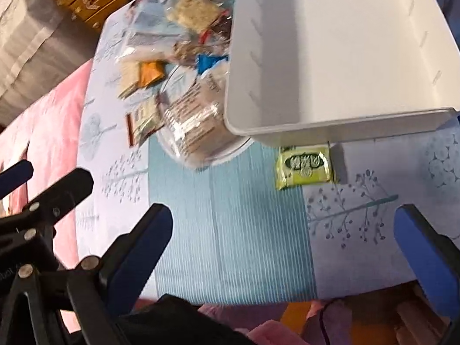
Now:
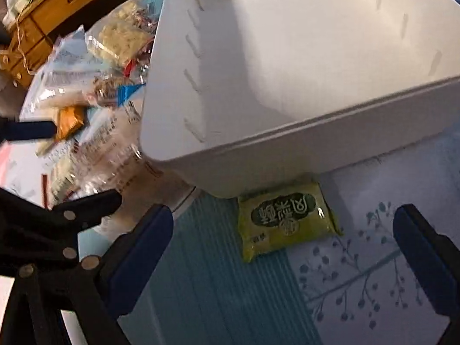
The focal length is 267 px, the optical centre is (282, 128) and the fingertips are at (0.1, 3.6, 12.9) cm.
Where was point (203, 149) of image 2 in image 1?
[263, 126]
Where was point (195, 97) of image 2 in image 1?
[257, 71]
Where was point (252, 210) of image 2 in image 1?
[286, 158]
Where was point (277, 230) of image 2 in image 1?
[299, 173]
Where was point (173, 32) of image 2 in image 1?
[243, 21]
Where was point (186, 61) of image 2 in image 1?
[251, 42]
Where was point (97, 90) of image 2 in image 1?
[179, 55]
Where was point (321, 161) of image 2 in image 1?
[336, 136]
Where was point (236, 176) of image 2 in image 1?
[279, 138]
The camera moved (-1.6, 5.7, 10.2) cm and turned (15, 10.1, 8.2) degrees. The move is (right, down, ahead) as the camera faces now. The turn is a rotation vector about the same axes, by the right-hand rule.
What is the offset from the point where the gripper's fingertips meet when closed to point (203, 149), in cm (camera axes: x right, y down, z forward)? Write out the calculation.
In image 1: (263, 126)
Lens distortion: small
With the camera's turn undone = (263, 126) rotated by (-15, -10.1, -8.2) degrees = (218, 205)
Parallax in y = 205 - 149 = 56 px
Pixels from centre = 205 - 128 = 77 px
Depth = (focal length * move down - pixels from centre * move ahead) / parallax = (267 * 5.7 - 77 * 10.2) / 56 = (1521.9 - 785.4) / 56 = 736.5 / 56 = 13.2 cm
Right of the camera = (x - centre x) * depth / focal length = (203 - 282) * 13.2 / 267 = -3.9 cm
Down from the camera = (y - centre y) * depth / focal length = (149 - 128) * 13.2 / 267 = 1.0 cm
Offset = (right, down, depth) - fingertips = (-3.9, 1.0, 13.2) - (0.1, 3.6, 12.9) = (-4.0, -2.6, 0.3) cm
Between the fingers? no
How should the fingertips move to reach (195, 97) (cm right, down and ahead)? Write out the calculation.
In image 1: (257, 71)
Lens distortion: small
With the camera's turn undone = (257, 71) rotated by (-15, -10.1, -8.2) degrees = (206, 149)
Parallax in y = 149 - 97 = 52 px
Pixels from centre = 149 - 128 = 21 px
Depth = (focal length * move down - pixels from centre * move ahead) / parallax = (267 * 5.7 - 21 * 10.2) / 52 = (1521.9 - 214.2) / 52 = 1307.7 / 52 = 25.1 cm
Right of the camera ≈ -8.6 cm
Down from the camera ≈ -3.1 cm
Offset = (right, down, depth) - fingertips = (-8.6, -3.1, 25.1) - (0.1, 3.6, 12.9) = (-8.7, -6.7, 12.2) cm
Between the fingers? no
